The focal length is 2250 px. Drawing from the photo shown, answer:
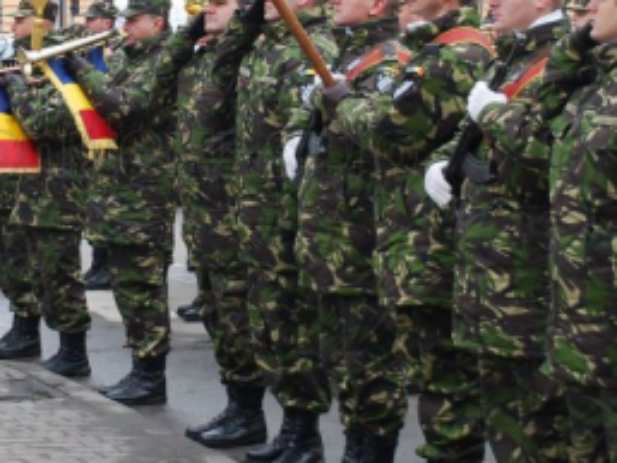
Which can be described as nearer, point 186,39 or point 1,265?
point 186,39

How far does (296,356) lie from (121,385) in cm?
209

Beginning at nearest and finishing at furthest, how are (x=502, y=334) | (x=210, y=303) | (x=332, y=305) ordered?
(x=502, y=334) < (x=332, y=305) < (x=210, y=303)

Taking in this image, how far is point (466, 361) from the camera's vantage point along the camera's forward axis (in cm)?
806

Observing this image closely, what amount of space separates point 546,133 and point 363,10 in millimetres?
1725

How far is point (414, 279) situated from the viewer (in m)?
8.07

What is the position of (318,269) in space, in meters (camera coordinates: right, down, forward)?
(0.04, 0.15, 8.84)

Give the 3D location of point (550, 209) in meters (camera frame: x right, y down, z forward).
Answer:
(0.77, -0.07, 7.25)

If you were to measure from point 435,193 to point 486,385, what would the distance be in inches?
27.0

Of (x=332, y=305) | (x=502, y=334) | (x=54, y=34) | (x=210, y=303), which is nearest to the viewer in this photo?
(x=502, y=334)

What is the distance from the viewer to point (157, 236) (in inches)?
438

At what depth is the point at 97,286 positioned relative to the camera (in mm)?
16086

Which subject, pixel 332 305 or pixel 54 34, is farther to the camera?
pixel 54 34

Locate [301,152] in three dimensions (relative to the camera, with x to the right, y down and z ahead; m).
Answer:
(-0.03, -0.32, 9.08)

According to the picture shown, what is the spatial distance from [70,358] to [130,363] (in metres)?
0.53

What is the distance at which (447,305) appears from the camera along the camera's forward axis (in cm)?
807

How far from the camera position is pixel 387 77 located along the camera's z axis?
28.1ft

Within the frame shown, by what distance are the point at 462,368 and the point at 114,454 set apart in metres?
2.19

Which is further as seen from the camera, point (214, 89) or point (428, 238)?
point (214, 89)

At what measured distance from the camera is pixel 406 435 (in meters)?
10.7

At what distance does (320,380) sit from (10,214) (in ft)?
11.2

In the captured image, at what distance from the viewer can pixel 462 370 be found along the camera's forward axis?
810 centimetres

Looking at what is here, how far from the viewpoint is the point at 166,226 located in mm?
11180
